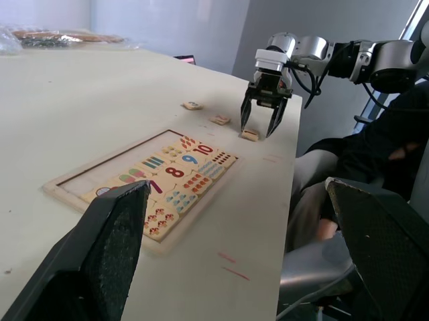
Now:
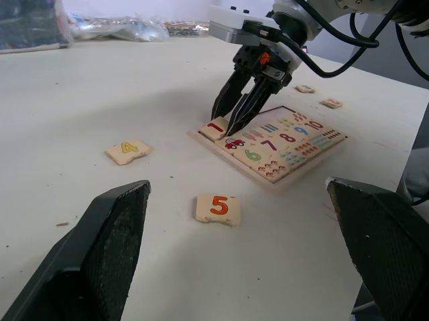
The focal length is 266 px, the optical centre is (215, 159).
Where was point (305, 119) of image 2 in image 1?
[194, 143]
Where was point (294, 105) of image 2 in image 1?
[181, 127]
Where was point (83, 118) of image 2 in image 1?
out of view
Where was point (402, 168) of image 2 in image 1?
[290, 184]
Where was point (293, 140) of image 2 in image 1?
[182, 174]
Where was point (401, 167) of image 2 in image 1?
[290, 184]
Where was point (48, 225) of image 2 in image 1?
out of view
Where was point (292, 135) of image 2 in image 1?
[180, 167]
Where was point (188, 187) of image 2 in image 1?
hidden
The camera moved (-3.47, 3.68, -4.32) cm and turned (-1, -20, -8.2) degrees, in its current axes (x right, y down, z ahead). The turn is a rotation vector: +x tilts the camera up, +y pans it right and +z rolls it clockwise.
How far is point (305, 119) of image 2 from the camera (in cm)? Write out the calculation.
Same point in image 1: (194, 143)
Lens distortion: small
Without the rotation = (194, 143) rotated by (1, 20, 8.2) degrees = (291, 142)
Parallax in y = 142 - 119 = 23 px
Pixels from centre = 142 - 159 = -17 px
Depth = (focal length · move down - pixels from centre · move ahead) / parallax = (266 · 3.68 - (-17) · (-4.32)) / 23 = (978.88 - 73.44) / 23 = 905.44 / 23 = 39.4 cm
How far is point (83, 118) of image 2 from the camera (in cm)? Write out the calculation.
Same point in image 1: out of view, so can't triangulate
Depth by eye ≈ 30.5 cm
